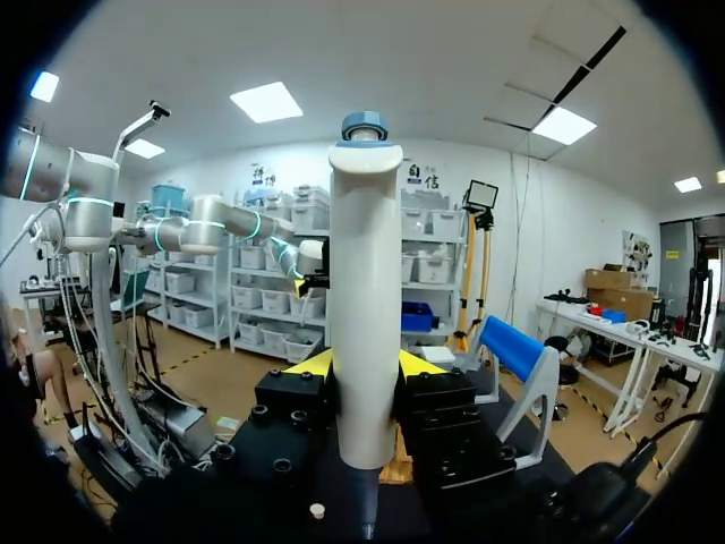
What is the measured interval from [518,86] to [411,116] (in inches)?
45.39

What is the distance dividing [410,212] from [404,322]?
965mm

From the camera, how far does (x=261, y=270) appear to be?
2.277m

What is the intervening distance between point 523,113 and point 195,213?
103.50 inches

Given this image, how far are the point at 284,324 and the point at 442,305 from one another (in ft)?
5.753

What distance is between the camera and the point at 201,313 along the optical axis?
8.189ft

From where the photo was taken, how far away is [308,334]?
7.624ft

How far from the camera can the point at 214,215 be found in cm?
58.9

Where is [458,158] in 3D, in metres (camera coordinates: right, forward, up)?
(1.082, 2.510, 1.270)

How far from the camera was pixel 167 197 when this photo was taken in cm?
246.3

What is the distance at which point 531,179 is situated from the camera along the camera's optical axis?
2.408 metres

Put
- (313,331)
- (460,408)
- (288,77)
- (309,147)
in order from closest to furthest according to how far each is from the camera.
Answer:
(460,408) < (288,77) < (313,331) < (309,147)

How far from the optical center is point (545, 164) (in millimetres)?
2374

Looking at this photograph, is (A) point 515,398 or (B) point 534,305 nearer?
(A) point 515,398

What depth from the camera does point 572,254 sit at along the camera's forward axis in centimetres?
234.6

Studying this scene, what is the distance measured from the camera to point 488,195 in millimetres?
1763

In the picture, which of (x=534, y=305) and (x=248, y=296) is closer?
(x=248, y=296)

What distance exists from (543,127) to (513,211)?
1104 millimetres

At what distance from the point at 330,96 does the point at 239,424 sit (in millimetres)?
2778

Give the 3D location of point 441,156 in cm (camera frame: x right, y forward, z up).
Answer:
(87.1, 253.3, 127.1)

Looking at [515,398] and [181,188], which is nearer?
[515,398]

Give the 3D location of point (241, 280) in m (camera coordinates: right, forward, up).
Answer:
(-1.603, 2.755, -0.202)

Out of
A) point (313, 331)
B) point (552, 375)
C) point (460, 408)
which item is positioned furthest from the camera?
point (313, 331)
